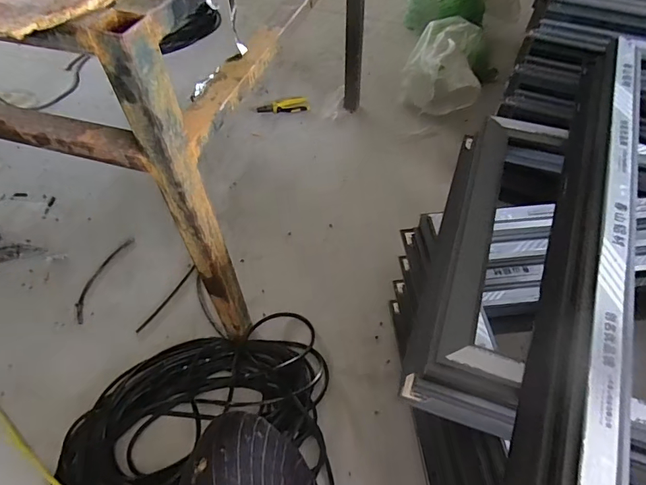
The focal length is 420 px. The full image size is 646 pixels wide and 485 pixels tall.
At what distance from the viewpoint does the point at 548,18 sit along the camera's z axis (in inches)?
35.06

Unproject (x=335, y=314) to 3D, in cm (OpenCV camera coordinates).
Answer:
(3.0, 17.7, 103.8)

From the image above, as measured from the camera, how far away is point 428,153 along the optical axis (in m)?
1.332

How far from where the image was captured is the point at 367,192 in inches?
50.02

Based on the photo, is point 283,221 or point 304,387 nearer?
point 304,387

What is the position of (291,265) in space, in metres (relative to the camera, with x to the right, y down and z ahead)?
(-0.086, 0.063, 1.132)

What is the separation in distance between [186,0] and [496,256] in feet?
2.033

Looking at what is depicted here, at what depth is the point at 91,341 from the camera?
102.0cm

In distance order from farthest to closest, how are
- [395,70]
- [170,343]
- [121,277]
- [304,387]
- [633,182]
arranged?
[395,70]
[121,277]
[170,343]
[304,387]
[633,182]

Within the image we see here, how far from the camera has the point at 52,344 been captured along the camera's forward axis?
100.6cm

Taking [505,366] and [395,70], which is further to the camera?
[395,70]

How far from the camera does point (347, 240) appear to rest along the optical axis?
46.49 inches

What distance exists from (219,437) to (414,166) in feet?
3.447

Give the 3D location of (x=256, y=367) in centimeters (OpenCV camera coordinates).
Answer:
(-14.9, 27.8, 93.9)

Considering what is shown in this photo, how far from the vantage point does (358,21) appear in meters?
1.248

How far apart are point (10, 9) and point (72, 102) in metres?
1.422

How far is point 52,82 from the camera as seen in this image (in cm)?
156.0

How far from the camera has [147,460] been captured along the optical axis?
863mm

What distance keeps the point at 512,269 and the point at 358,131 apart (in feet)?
2.587

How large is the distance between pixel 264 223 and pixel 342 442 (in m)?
0.605

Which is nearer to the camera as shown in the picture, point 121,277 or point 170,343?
point 170,343

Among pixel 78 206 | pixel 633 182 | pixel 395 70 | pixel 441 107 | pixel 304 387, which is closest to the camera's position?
pixel 633 182

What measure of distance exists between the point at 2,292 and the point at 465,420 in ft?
3.758
